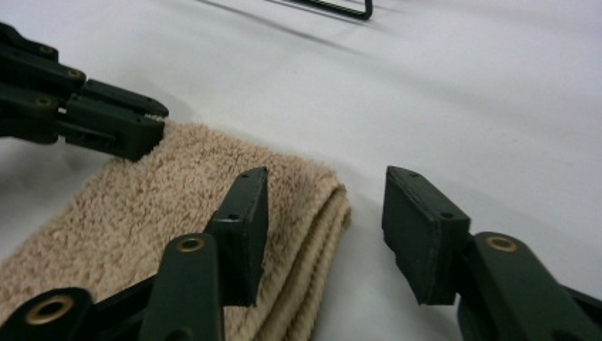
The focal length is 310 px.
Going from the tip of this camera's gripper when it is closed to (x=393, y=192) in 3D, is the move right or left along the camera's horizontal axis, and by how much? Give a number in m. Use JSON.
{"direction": "right", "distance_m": 0.017}

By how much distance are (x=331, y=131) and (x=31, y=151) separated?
0.649ft

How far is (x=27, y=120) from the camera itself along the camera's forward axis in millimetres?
127

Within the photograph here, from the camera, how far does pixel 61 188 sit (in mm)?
176

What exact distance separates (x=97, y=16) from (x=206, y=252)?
317 millimetres

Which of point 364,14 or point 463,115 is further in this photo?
point 364,14

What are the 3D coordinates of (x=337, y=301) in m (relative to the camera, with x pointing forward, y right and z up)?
(0.109, 0.013, -0.047)

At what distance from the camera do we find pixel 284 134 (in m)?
0.156

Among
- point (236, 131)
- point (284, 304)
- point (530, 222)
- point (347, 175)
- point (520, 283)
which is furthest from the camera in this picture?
point (236, 131)

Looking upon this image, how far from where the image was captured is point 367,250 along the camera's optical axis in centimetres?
11.7

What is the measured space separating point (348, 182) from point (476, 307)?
0.075 metres

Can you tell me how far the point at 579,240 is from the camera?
10.1cm

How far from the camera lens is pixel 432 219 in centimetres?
6.8

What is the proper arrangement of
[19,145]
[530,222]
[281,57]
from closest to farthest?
[530,222]
[281,57]
[19,145]

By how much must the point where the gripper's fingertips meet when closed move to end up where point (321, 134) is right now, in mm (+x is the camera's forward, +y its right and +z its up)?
(38, 1, 24)

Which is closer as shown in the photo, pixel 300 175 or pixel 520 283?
pixel 520 283

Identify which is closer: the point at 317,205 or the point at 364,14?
the point at 317,205

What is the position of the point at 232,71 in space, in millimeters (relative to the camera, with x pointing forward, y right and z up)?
(191, -42, 61)

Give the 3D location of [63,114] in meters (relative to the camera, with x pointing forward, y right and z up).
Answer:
(0.137, -0.106, 0.025)

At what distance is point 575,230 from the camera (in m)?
0.103

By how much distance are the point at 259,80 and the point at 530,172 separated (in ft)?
0.459

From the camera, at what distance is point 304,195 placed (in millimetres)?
101

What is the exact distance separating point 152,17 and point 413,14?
20.6 centimetres

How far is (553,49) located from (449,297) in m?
0.138

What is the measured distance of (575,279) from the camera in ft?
0.316

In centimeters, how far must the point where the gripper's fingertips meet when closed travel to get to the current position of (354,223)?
2.1

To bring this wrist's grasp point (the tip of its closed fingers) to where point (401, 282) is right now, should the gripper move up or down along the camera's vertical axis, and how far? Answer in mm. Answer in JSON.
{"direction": "down", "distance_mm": 33}
